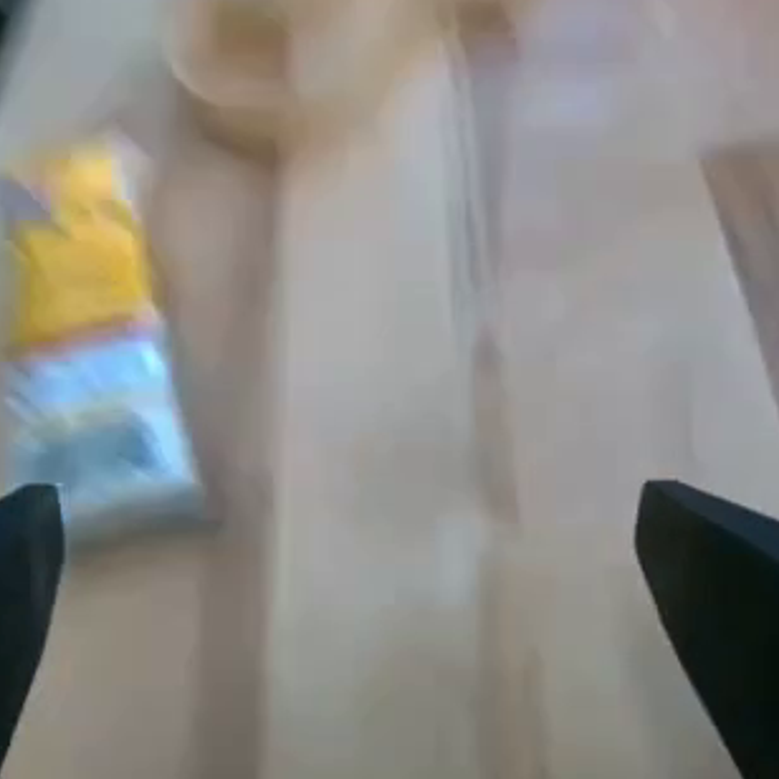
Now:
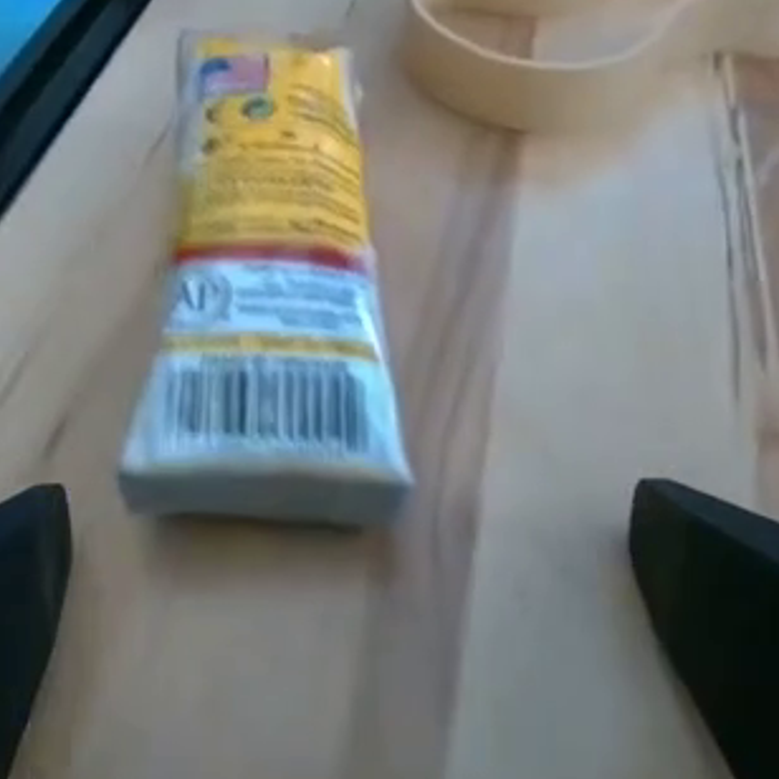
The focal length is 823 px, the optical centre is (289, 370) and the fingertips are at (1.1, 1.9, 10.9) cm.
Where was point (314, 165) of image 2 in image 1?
[97, 263]
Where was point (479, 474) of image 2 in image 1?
[273, 452]
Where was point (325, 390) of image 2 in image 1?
[124, 438]
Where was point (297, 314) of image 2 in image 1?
[98, 385]
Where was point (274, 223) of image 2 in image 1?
[74, 317]
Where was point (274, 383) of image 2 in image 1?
[89, 444]
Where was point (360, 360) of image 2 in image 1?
[148, 405]
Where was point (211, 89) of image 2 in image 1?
[19, 220]
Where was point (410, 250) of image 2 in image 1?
[205, 281]
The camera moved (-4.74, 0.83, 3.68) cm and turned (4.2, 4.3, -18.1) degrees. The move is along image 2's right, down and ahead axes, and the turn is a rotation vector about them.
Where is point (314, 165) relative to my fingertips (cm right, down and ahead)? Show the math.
Same point in image 1: (97, 263)
Lens distortion: small
Without the rotation = (97, 263) rotated by (-4.2, -4.3, 18.1) degrees = (68, 257)
Shift in x = 68 - 314 = -246 px
Pixels from centre = 68 - 289 = -221 px
Depth = (focal length · move right - pixels from centre · move ahead) / shift = (823 · (-4.74) - (-221) · 3.68) / (-246) = (-3901.02 - (-813.28)) / (-246) = -3087.74 / (-246) = 12.6 cm
Right of the camera = (x - centre x) · depth / focal length = (314 - 289) · 12.6 / 823 = 0.4 cm
Down from the camera = (y - centre y) · depth / focal length = (165 - 370) · 12.6 / 823 = -3.1 cm
From the fingertips = (right, down, depth) - fingertips = (0.4, -3.1, 12.6) - (1.1, 1.9, 10.9) = (-0.7, -5.0, 1.7) cm
Between the fingers? no
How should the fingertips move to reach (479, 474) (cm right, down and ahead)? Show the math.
Same point in image 1: (273, 452)
Lens distortion: small
Without the rotation = (273, 452) rotated by (-4.2, -4.3, 18.1) degrees = (177, 494)
Shift in x = 177 - 479 = -302 px
Pixels from centre = 177 - 289 = -112 px
Depth = (focal length · move right - pixels from centre · move ahead) / shift = (823 · (-4.74) - (-112) · 3.68) / (-302) = (-3901.02 - (-412.16)) / (-302) = -3488.86 / (-302) = 11.6 cm
Right of the camera = (x - centre x) · depth / focal length = (479 - 289) · 11.6 / 823 = 2.7 cm
Down from the camera = (y - centre y) · depth / focal length = (474 - 370) · 11.6 / 823 = 1.5 cm
From the fingertips = (right, down, depth) - fingertips = (2.7, 1.5, 11.6) - (1.1, 1.9, 10.9) = (1.6, -0.4, 0.7) cm
Between the fingers? maybe
